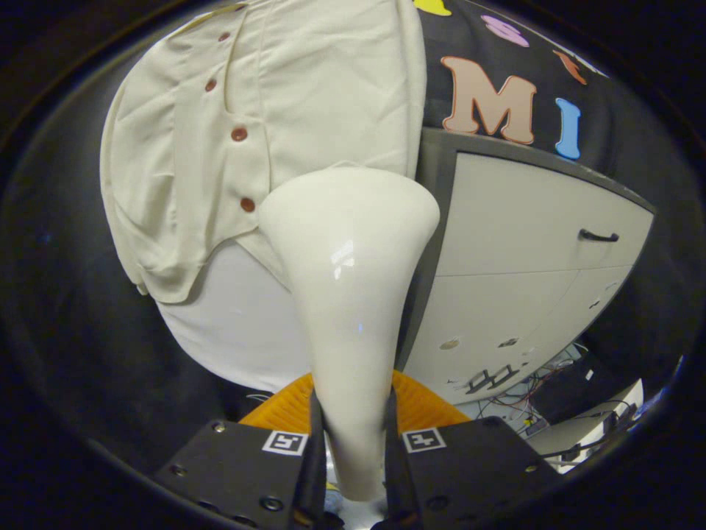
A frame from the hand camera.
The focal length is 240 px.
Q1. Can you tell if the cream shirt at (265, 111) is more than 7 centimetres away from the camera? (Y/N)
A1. Y

